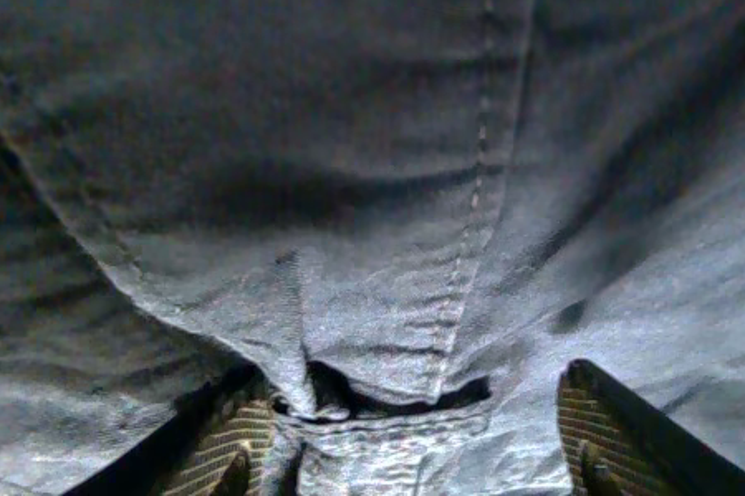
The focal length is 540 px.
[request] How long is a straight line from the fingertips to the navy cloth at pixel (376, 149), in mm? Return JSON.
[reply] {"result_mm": 46}
